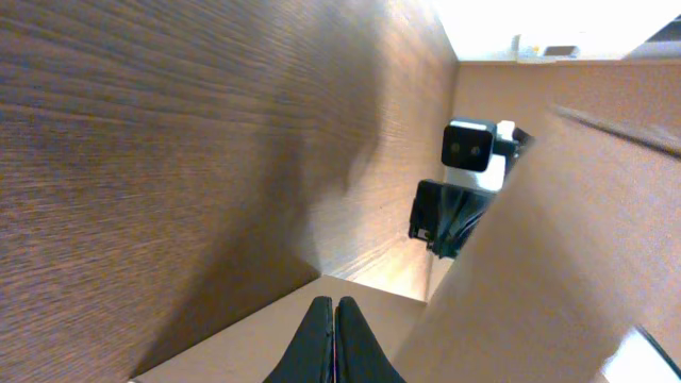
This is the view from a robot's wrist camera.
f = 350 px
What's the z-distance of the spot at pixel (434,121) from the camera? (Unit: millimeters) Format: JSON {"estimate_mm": 716}
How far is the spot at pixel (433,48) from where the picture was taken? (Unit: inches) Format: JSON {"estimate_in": 24.2}
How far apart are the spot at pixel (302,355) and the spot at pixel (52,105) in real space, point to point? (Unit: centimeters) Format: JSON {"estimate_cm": 12.0}
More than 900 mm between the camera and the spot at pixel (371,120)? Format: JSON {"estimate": false}
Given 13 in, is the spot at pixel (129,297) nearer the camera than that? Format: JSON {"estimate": true}
